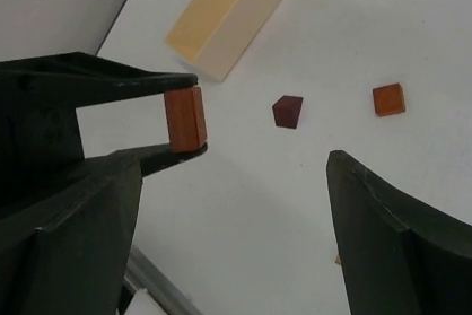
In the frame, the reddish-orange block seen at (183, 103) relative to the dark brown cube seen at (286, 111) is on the left.
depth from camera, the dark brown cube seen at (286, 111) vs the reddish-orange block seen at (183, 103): farther
